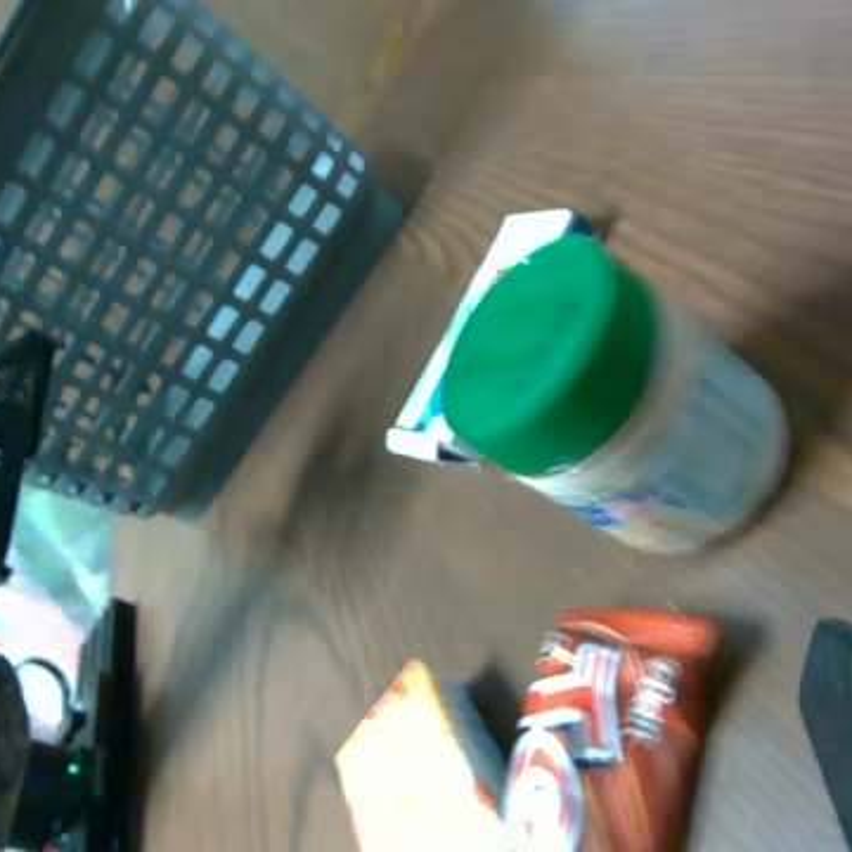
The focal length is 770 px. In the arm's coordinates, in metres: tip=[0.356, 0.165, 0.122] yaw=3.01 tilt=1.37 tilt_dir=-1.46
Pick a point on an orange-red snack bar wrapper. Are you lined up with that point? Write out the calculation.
Orange-red snack bar wrapper: at (616, 706)
Going straight down, the gripper lands: below the image
Offset right in the image ≈ -0.045 m
Offset up in the image ≈ 0.055 m
Image right, in the arm's axes = (cos(yaw), sin(yaw)) = (cos(3.01), sin(3.01)) = (-0.991, 0.131)
Image up, in the arm's axes = (-sin(yaw), cos(yaw)) = (-0.131, -0.991)
Move = offset right × image right + offset up × image up = -0.045 × (-0.991, 0.131) + 0.055 × (-0.131, -0.991) = (0.037, -0.060) m
Target = tip + move = (0.356, 0.165) + (0.037, -0.060) = (0.393, 0.105) m
Distance to move = √(0.037² + (-0.060)²) = 0.070 m
Lined up (within 0.02 m)? 0.070 ≥ 0.02, so no
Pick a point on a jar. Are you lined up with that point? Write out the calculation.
Jar: at (604, 401)
Going straight down, the gripper lands: below the image
Offset right in the image ≈ 0.006 m
Offset up in the image ≈ 0.097 m
Image right, in the arm's axes = (cos(yaw), sin(yaw)) = (cos(3.01), sin(3.01)) = (-0.991, 0.131)
Image up, in the arm's axes = (-sin(yaw), cos(yaw)) = (-0.131, -0.991)
Move = offset right × image right + offset up × image up = 0.006 × (-0.991, 0.131) + 0.097 × (-0.131, -0.991) = (-0.019, -0.095) m
Target = tip + move = (0.356, 0.165) + (-0.019, -0.095) = (0.337, 0.070) m
Distance to move = √((-0.019)² + (-0.095)²) = 0.097 m
Lined up (within 0.02 m)? 0.097 ≥ 0.02, so no
